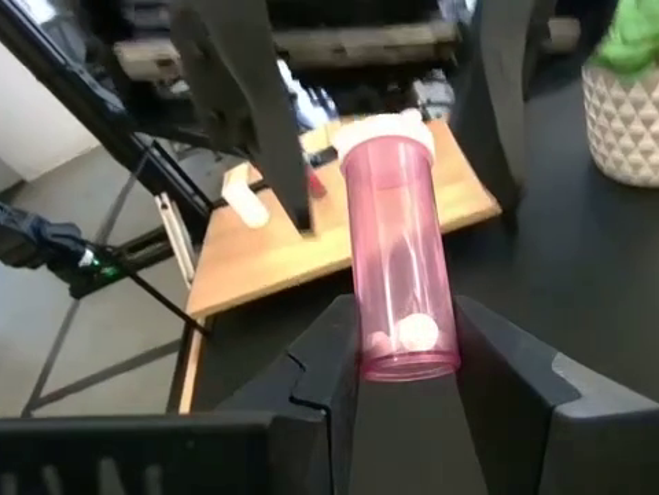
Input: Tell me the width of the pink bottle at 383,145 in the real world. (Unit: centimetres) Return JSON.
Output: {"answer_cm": 2.1}
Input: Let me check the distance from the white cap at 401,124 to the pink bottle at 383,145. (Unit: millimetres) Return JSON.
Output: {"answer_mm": 8}
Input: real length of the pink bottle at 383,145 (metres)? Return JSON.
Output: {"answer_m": 0.064}
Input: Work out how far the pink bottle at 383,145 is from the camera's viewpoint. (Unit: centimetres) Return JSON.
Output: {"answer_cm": 11.2}
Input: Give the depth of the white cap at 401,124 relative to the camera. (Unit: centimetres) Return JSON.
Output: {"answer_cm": 11.4}
